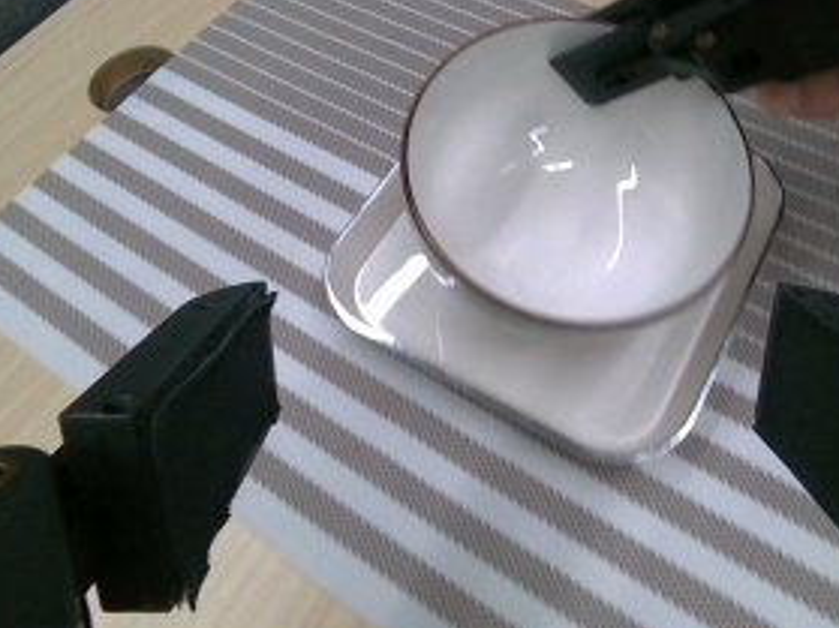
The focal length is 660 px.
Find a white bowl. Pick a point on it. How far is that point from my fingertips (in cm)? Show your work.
Where the fingertips would meet: at (515, 331), depth: about 11.4 cm
White bowl: at (581, 202), depth: about 24.6 cm
Forward = object depth - fingertip depth = 24.6 - 11.4 = 13.2 cm
Right of the fingertips: about 3.6 cm
Down from the fingertips: about -4.0 cm
Distance = sqrt(forward^2 + right^2 + down^2) = sqrt(13.2^2 + 3.6^2 + (-4.0)^2) = 14.3 cm
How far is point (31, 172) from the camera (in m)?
0.323
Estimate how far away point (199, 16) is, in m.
0.368
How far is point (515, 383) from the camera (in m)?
0.250
